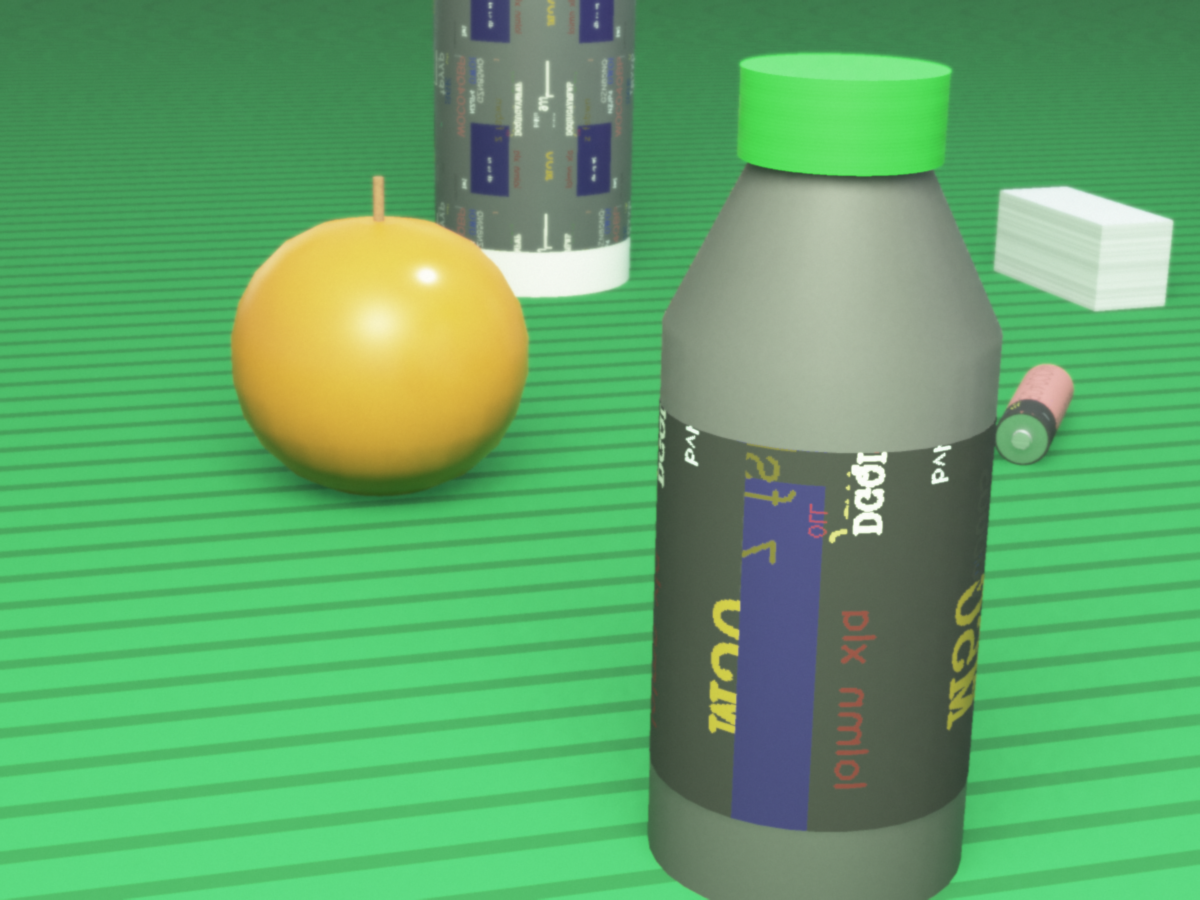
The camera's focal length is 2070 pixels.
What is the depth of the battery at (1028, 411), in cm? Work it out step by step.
Physical size ≈ 1.4 cm
Opposite edges: (1010, 402), (1058, 426)
Size in pixels = √((1058 − 1010)² + (426 − 402)²) = 54 px
Depth = focal length × physical size / size in pixels = 2070 × 1.4 / 54 = 53.7 cm
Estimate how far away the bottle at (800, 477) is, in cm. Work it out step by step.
Physical size ≈ 4.9 cm
Opposite edges: (657, 472), (991, 485)
Size in pixels = √((991 − 657)² + (485 − 472)²) = 334 px
Depth = focal length × physical size / size in pixels = 2070 × 4.9 / 334 = 30.4 cm
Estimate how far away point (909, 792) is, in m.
0.308
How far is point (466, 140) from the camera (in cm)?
68.5
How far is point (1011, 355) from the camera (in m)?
0.632
